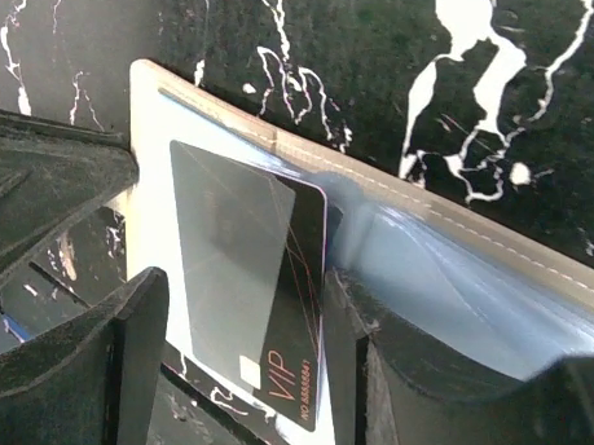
<question>Estimate how far from the lens the surface at 51,356 is. [mm] Roughly is fine.</question>
<answer>83</answer>
<question>Is the surface at 347,436 out past 210 mm from the camera? True or false?</question>
<answer>False</answer>
<question>Between the surface at 453,304 and the surface at 567,26, which is further from where the shot was taken?</question>
<answer>surface at 453,304</answer>
<question>Along the viewing direction, how far away is the surface at 255,293? [mm] Roughly is fine.</question>
<answer>171</answer>
<question>How far from the camera would you say the surface at 317,330 is? [mm] Roughly is fine.</question>
<answer>159</answer>
